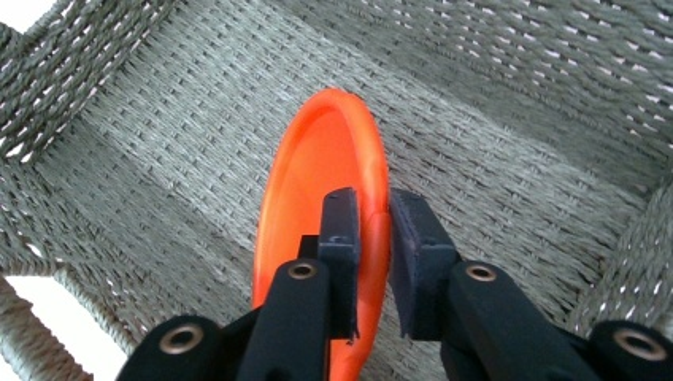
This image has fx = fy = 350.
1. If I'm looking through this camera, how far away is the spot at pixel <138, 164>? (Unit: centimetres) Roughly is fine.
around 27 centimetres
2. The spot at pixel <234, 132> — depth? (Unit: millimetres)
around 259 millimetres
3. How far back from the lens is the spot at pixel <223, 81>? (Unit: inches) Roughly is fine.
around 11 inches
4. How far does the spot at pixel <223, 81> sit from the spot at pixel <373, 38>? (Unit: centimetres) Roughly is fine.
around 12 centimetres
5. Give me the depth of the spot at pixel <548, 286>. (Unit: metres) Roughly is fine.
around 0.20 metres
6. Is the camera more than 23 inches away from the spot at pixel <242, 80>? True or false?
false
